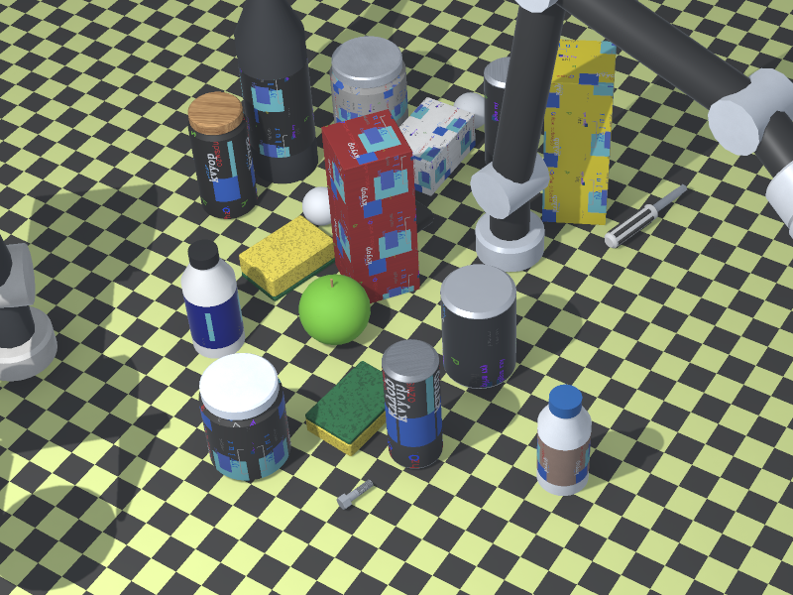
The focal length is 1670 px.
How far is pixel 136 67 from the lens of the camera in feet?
6.76

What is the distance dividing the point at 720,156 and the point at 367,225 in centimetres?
46.1

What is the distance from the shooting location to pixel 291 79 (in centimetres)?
180.0

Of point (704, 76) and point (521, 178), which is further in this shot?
point (521, 178)

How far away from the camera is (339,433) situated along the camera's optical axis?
160.8 centimetres

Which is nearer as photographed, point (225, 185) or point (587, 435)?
point (587, 435)

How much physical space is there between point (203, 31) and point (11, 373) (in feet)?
1.98

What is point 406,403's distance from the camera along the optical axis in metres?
1.53

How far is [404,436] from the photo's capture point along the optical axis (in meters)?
1.57

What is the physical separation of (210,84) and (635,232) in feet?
1.86

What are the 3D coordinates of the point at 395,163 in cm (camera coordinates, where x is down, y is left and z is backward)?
(-13.2, 0.1, -163.5)

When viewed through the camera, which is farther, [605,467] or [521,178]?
[521,178]

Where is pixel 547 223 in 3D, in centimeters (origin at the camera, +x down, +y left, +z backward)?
(-8.1, -16.6, -183.3)

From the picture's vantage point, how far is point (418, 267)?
1.75m

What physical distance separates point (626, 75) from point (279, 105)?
0.45 meters

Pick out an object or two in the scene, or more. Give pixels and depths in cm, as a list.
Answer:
- bottle (563,442): 151.7 cm

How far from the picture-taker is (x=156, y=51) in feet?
6.83

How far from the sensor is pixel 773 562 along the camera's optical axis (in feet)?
4.96
